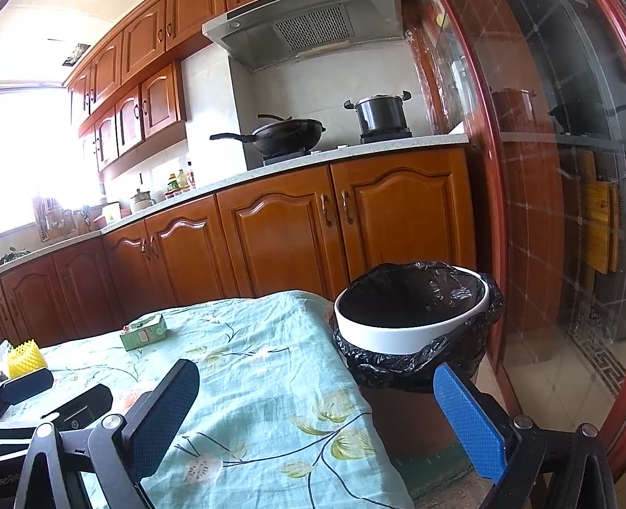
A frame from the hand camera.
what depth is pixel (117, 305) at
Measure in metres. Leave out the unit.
1.357

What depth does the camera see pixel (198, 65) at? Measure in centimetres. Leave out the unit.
121.9

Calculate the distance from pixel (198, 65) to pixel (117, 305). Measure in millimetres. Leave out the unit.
1450

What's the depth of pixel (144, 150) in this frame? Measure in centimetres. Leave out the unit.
156.1

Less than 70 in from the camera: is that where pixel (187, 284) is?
yes

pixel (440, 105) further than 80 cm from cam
yes

